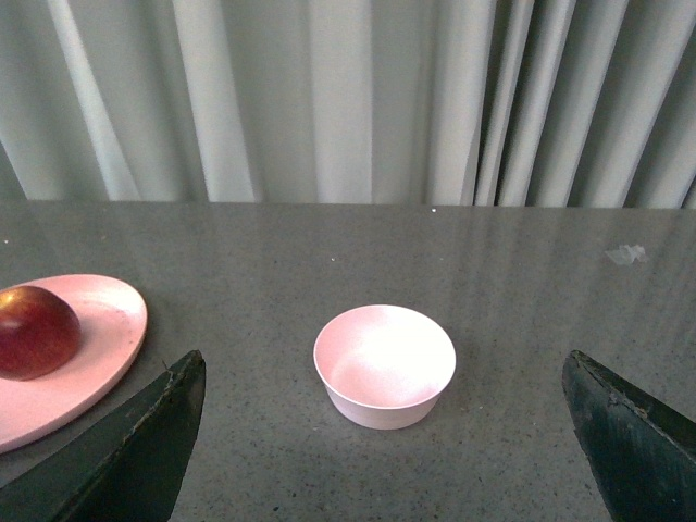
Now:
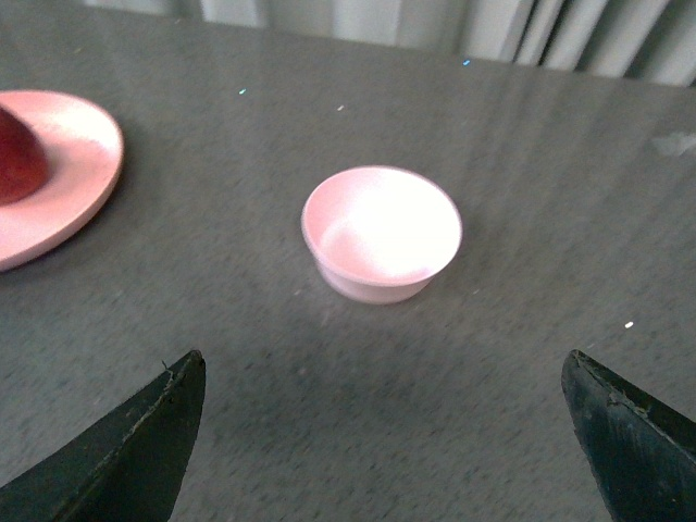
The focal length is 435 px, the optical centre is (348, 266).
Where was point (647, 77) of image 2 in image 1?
[587, 204]
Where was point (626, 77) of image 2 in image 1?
[570, 206]
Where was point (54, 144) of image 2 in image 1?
[86, 316]
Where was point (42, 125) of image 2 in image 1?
[75, 302]
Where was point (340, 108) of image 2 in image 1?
[333, 259]
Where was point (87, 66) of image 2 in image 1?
[111, 249]
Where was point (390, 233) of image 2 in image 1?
[393, 362]
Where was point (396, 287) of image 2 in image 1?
[406, 410]
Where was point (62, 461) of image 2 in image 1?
on the gripper
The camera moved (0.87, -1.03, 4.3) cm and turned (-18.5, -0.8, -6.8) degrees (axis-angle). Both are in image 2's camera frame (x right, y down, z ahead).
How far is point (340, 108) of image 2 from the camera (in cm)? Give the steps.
In image 1: (333, 259)
Lens distortion: small
Corrected for the turn = (333, 259) rotated by (18.5, 0.8, 6.8) degrees = (348, 111)
Shift in x = 348 - 340 = 8 px, too small to triangulate
Depth by eye ≈ 49.4 cm
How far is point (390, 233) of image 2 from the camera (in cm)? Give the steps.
In image 1: (393, 362)
Lens distortion: small
Corrected for the turn = (393, 362) rotated by (18.5, 0.8, 6.8) degrees = (395, 225)
Shift in y = 225 - 233 = -8 px, too small to triangulate
Depth by eye ≈ 38.2 cm
